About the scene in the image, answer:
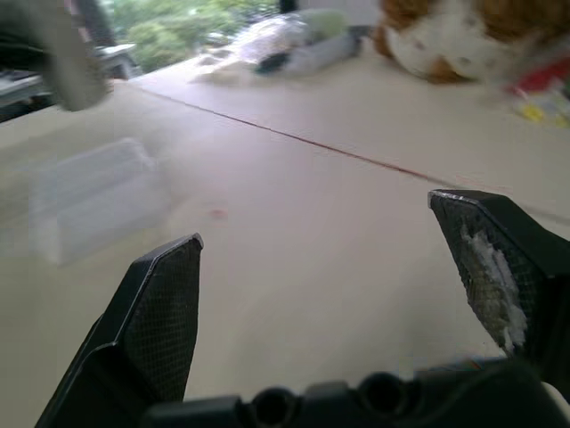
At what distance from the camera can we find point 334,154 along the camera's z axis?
13.36 inches

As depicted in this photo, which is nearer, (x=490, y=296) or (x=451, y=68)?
(x=490, y=296)

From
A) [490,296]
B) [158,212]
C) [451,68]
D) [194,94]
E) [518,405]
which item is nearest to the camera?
[518,405]

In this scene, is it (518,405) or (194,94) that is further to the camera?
(194,94)

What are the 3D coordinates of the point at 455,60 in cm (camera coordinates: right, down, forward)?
(18.9, -16.6, 37.8)

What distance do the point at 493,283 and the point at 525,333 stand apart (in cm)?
1.1

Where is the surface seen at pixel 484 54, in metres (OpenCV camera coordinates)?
(0.207, -0.162, 0.355)

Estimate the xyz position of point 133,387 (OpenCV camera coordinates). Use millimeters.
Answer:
(-27, 31, 62)

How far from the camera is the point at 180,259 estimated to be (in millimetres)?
87

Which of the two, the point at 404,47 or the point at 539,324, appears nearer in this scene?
the point at 539,324

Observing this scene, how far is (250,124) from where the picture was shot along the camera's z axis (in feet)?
1.460

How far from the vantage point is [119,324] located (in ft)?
0.201

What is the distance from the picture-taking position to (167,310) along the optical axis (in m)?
0.074

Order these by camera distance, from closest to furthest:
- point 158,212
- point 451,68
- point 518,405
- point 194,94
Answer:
point 518,405 → point 158,212 → point 451,68 → point 194,94

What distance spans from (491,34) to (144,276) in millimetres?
402

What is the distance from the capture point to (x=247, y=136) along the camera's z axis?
16.15 inches

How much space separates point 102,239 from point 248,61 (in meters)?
0.458

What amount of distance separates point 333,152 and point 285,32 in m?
0.371

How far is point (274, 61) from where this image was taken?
588 mm

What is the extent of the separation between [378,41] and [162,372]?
49.6cm

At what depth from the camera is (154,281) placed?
7.2cm

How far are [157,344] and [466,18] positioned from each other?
41.2 cm

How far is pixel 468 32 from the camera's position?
35.2cm
